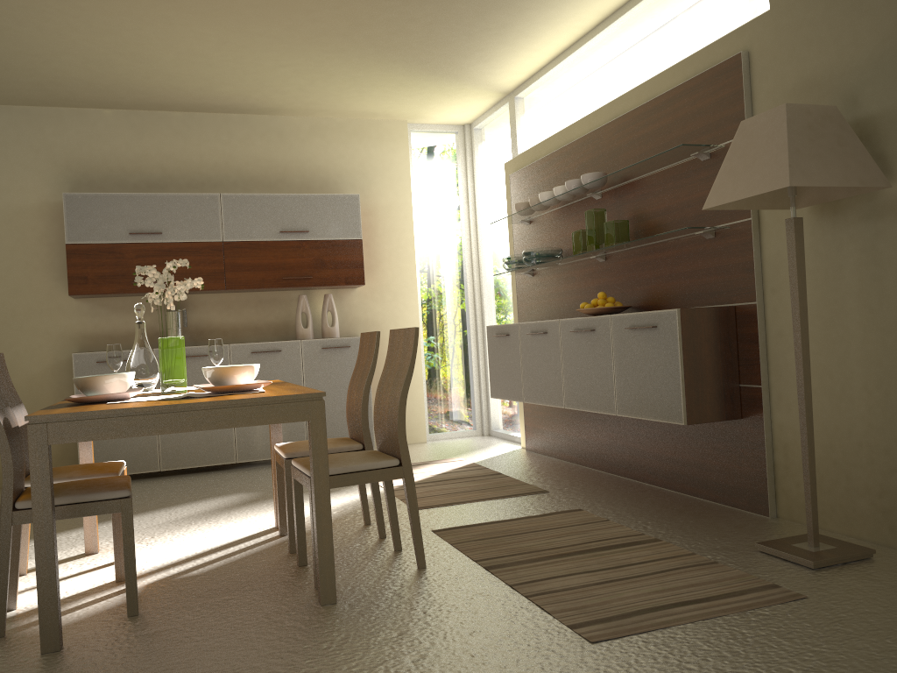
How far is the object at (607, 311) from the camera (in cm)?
472.3
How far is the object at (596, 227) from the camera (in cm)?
479.7
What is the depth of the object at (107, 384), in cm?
314.5
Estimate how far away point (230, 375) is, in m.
3.17
